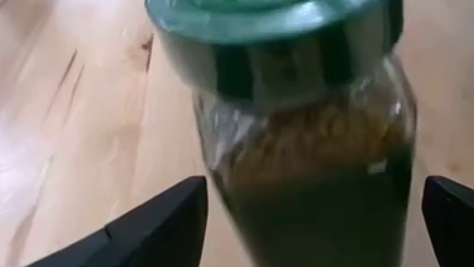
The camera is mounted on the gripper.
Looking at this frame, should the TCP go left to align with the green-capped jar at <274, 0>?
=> yes
